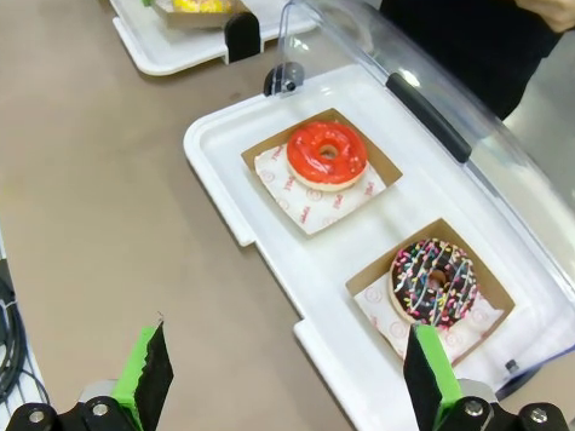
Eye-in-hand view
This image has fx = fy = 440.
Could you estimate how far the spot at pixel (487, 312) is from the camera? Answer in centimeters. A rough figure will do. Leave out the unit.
42
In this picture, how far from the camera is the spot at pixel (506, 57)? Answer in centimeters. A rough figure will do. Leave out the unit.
59
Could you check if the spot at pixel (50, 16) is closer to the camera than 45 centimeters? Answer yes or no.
no
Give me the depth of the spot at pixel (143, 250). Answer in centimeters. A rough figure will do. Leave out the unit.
46
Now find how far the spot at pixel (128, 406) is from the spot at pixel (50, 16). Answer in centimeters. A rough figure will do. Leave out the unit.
82
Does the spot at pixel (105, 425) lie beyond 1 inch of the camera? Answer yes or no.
yes
